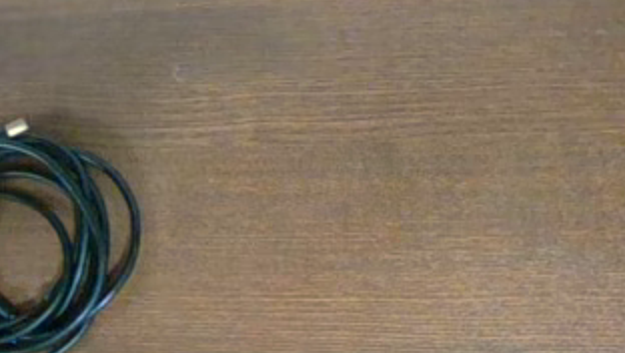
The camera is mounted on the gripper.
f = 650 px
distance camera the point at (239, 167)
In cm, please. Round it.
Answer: Roughly 41cm
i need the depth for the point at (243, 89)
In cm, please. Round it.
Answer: Roughly 43cm
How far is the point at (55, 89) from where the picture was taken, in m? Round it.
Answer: Roughly 0.45m
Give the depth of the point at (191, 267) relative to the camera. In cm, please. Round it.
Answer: Roughly 40cm
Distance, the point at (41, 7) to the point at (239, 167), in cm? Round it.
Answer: Roughly 20cm
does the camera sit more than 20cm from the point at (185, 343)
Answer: Yes
